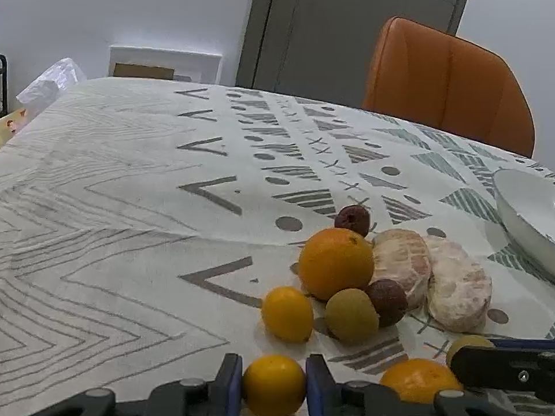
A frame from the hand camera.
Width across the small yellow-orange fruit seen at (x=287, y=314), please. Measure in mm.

Approx. 25 millimeters

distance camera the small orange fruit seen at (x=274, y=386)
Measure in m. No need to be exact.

Approx. 0.13 meters

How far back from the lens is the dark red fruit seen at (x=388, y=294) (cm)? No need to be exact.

Approx. 22 centimeters

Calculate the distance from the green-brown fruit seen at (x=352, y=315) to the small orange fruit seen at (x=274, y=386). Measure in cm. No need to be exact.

Approx. 8 centimeters

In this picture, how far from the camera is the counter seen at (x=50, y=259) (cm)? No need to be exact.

Approx. 21 centimeters

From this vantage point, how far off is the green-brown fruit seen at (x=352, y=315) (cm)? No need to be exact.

Approx. 20 centimeters

